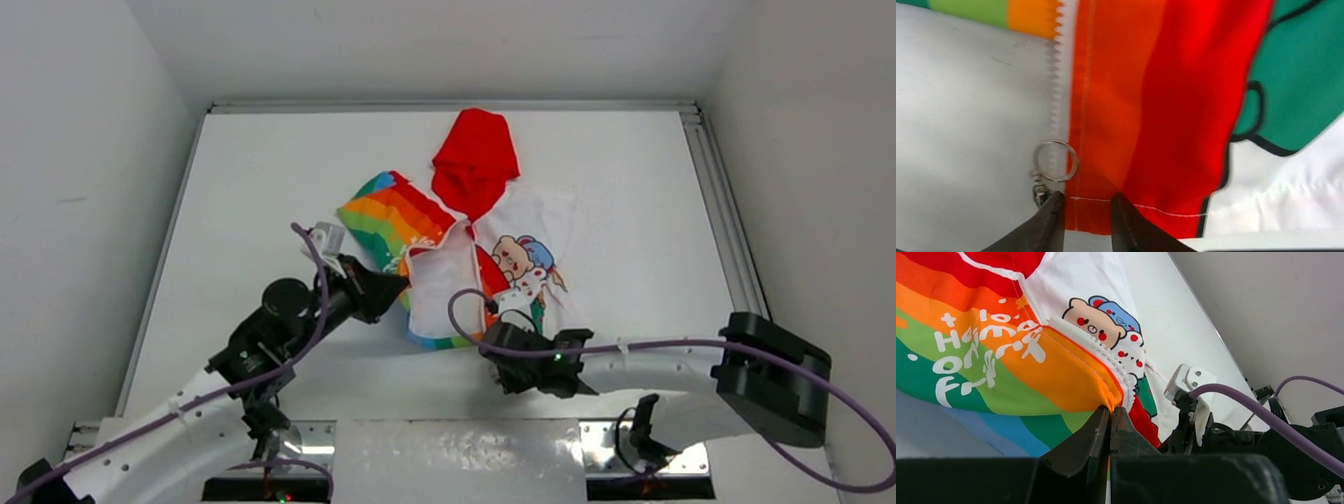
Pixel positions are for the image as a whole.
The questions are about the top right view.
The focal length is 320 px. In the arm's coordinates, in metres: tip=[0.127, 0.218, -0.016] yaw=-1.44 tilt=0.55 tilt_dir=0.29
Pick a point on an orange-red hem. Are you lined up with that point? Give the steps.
Orange-red hem: at (1099, 211)
Going straight down, the gripper lands at: (1087, 199)
Gap right in the image ≈ 0.006 m
Gap up in the image ≈ -0.003 m
Image right, in the arm's axes = (cos(yaw), sin(yaw)) = (cos(-1.44), sin(-1.44)) = (0.130, -0.991)
Image up, in the arm's axes = (-sin(yaw), cos(yaw)) = (0.991, 0.130)
Move = gap right × image right + gap up × image up = 0.006 × (0.130, -0.991) + (-0.003) × (0.991, 0.130) = (-0.002, -0.006) m
Target = tip + move = (0.127, 0.218) + (-0.002, -0.006) = (0.125, 0.212) m
Distance to move = √((-0.002)² + (-0.006)²) = 0.006 m
Lined up (within 0.02 m)? 0.006 < 0.02, so yes
